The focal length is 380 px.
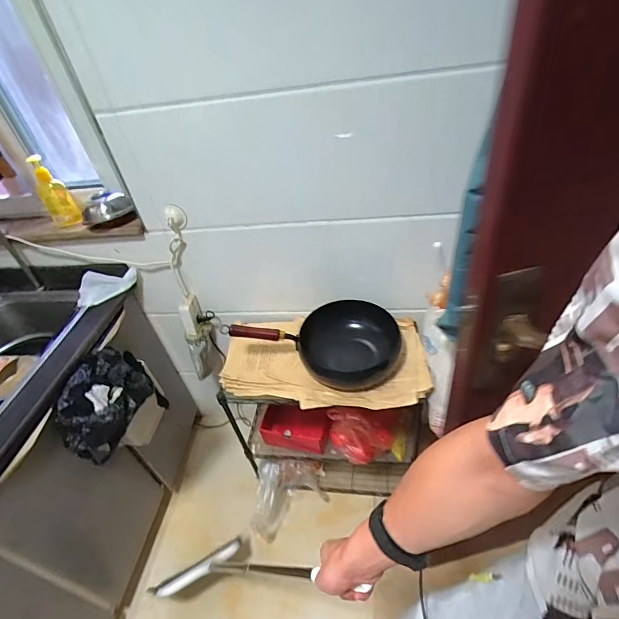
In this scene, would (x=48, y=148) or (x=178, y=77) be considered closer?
(x=178, y=77)

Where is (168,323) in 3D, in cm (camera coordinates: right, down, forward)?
(-47.5, 4.6, 128.8)

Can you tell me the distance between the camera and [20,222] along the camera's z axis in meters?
1.181

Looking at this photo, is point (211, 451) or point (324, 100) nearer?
point (324, 100)

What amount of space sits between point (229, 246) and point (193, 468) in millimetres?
884

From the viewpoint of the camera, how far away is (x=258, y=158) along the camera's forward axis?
0.892m

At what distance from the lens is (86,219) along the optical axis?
40.73 inches

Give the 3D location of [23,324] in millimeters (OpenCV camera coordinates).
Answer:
(-911, 47, 1219)

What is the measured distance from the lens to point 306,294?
1.144 meters

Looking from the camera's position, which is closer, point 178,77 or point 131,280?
point 178,77

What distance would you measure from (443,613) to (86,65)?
1.273 meters

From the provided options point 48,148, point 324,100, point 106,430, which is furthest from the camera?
point 48,148

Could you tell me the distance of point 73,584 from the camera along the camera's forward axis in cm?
95.7

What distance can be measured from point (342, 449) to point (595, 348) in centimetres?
100.3

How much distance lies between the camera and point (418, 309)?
1098 mm

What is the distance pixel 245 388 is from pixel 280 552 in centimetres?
60.3

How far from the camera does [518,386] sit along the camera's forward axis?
0.300 m

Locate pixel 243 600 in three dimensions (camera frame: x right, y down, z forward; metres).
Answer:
(-0.197, 0.872, 1.148)

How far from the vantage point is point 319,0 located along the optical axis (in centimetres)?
61.5

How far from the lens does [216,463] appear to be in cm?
144.3

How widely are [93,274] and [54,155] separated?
0.353 metres

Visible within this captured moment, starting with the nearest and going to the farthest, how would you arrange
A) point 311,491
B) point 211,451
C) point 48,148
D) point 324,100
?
point 324,100 < point 48,148 < point 311,491 < point 211,451

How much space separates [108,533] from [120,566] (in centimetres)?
11.8
